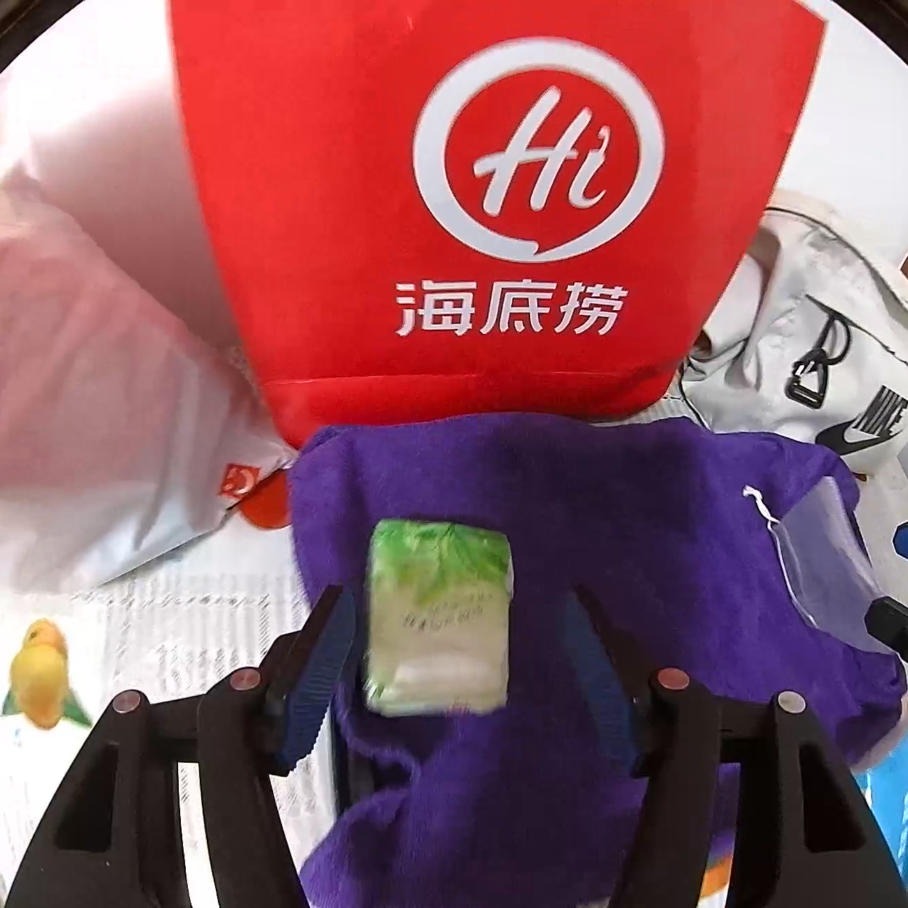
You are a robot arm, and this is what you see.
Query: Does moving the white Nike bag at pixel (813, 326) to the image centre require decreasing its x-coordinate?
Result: yes
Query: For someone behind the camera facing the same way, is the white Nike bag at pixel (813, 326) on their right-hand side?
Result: yes
